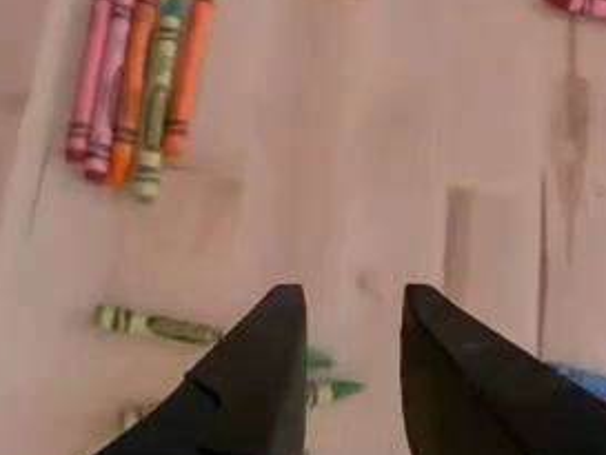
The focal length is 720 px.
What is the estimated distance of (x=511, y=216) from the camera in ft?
1.027

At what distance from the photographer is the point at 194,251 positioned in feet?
0.926

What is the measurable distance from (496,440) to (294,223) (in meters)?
0.223

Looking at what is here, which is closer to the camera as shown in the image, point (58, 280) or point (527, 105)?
point (58, 280)

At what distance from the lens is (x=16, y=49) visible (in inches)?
11.18

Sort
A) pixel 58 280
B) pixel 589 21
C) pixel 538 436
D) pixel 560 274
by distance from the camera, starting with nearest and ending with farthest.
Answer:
pixel 538 436 → pixel 58 280 → pixel 560 274 → pixel 589 21

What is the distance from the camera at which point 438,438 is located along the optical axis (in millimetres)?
88

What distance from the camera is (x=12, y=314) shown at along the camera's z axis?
264mm

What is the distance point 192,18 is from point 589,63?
0.186m

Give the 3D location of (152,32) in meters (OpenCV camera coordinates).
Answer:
(-0.062, -0.081, 0.293)

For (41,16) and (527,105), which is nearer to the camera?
(41,16)

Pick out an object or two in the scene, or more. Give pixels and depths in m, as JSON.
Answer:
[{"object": "green crayons", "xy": [158, 327], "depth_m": 0.268}]

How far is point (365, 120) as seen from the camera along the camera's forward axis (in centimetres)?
30.8

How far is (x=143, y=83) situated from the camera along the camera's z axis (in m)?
0.286

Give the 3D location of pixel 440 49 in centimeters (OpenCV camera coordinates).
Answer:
(6.2, -8.1, 32.3)

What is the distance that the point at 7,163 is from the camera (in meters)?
0.274

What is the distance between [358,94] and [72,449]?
18.1 cm

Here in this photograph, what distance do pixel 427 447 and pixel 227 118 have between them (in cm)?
22.1
